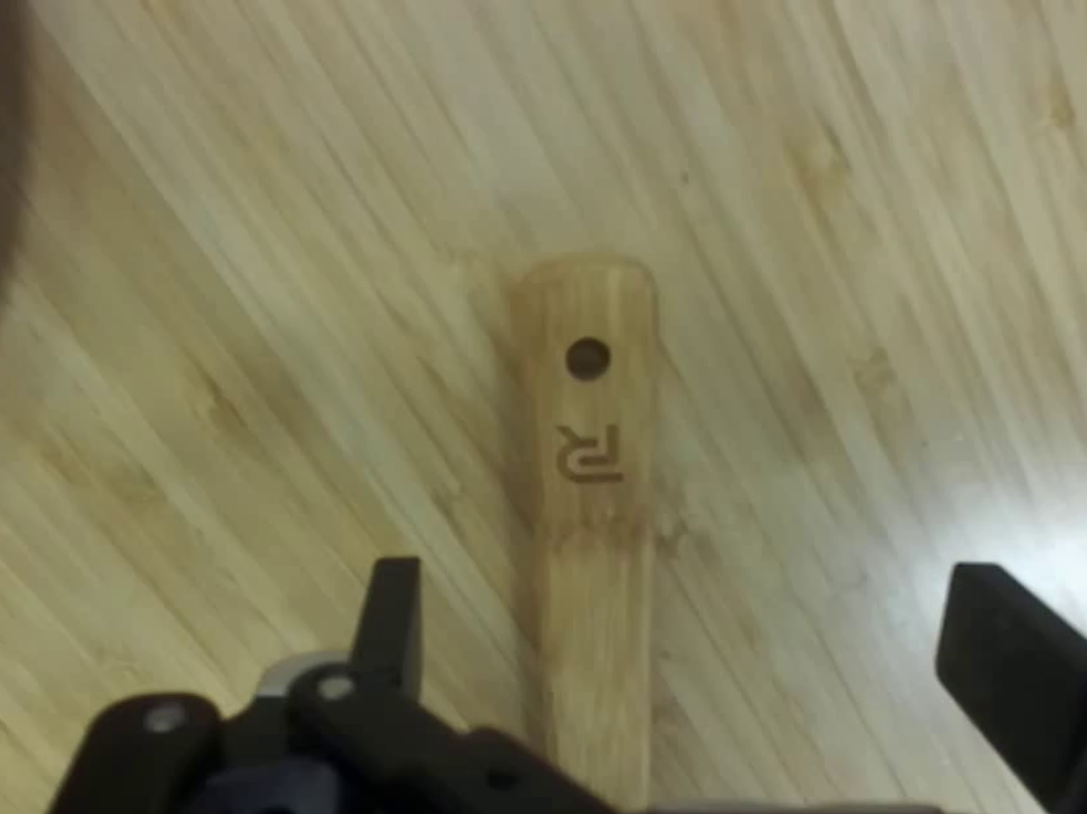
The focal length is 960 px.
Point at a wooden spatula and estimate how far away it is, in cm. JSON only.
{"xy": [582, 299], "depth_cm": 16.6}
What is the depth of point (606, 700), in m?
0.202
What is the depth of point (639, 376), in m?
0.170
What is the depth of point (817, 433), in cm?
18.6
